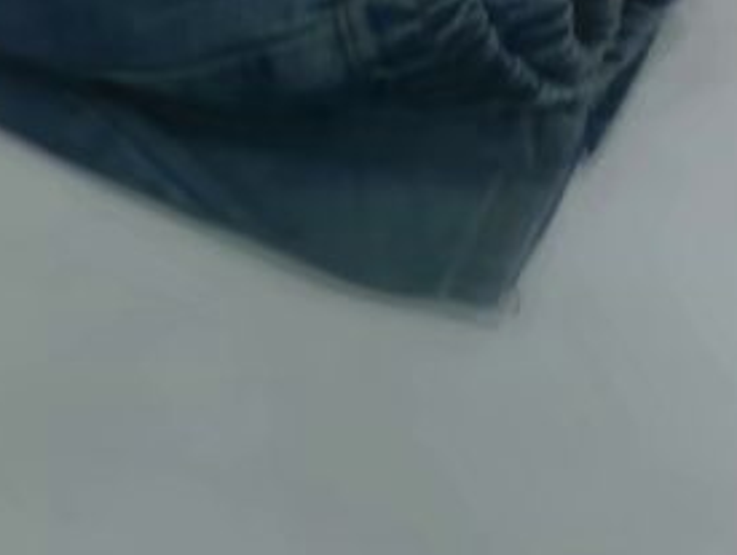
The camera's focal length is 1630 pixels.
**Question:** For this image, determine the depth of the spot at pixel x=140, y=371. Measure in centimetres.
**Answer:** About 48 cm

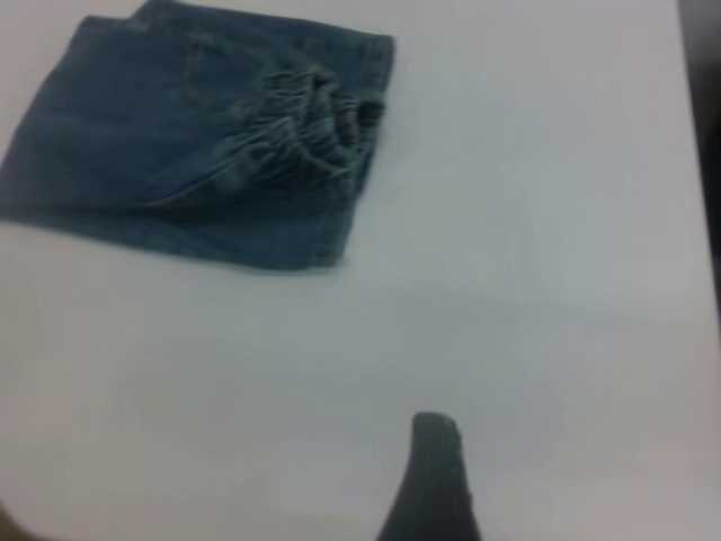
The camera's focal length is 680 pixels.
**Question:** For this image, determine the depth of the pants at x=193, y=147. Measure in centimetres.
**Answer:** About 49 cm

